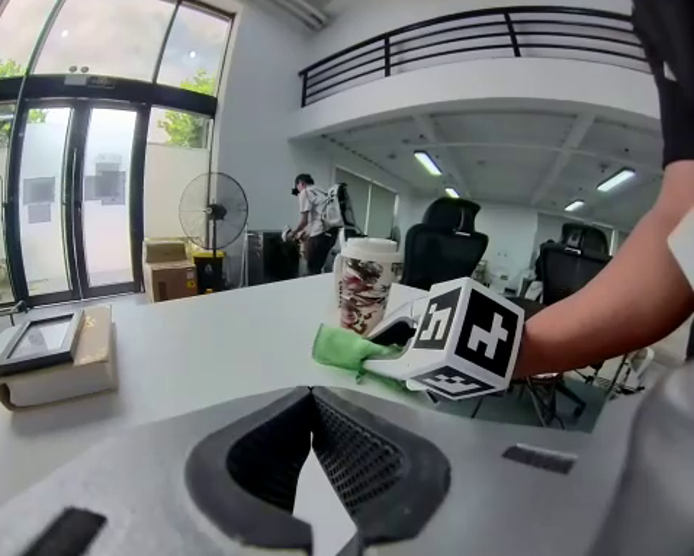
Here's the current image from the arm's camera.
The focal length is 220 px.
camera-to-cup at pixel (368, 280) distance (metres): 0.32
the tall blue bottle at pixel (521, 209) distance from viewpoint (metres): no tall blue bottle in this image
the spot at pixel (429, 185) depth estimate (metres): 5.68
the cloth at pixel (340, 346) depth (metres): 0.30
